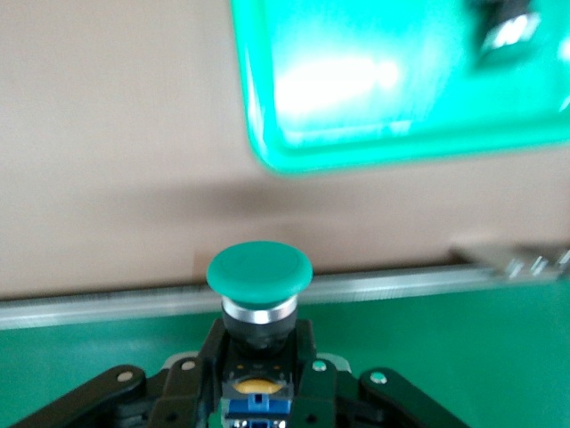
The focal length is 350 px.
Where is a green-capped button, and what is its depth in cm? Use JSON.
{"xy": [258, 272], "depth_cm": 13.3}
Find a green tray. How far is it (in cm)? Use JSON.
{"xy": [353, 82], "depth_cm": 24.5}
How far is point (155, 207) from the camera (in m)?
0.27
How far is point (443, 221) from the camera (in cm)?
26.4
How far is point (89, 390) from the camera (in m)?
0.10
